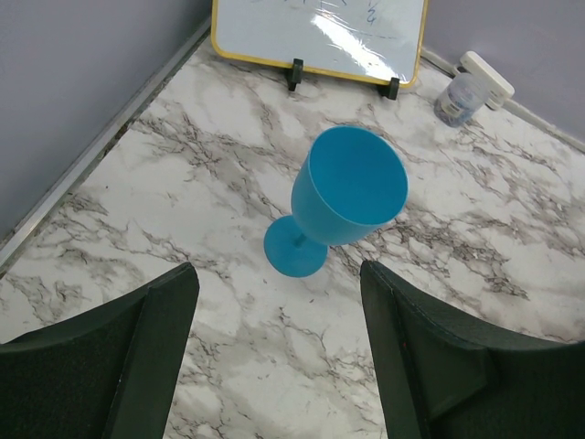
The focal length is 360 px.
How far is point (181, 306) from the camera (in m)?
0.13
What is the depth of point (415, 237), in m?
0.46
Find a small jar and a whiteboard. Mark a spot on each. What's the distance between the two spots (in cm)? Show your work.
Small jar: at (466, 93), depth ~ 51.5 cm
Whiteboard: at (362, 40), depth ~ 49.4 cm
Difference across the image ~ 16.9 cm
Depth difference = 51.5 - 49.4 = 2.1 cm
Total distance = sqrt(difference across the image**2 + depth difference**2) = sqrt(16.9**2 + 2.1**2) = 17.0 cm
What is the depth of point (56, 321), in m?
0.32
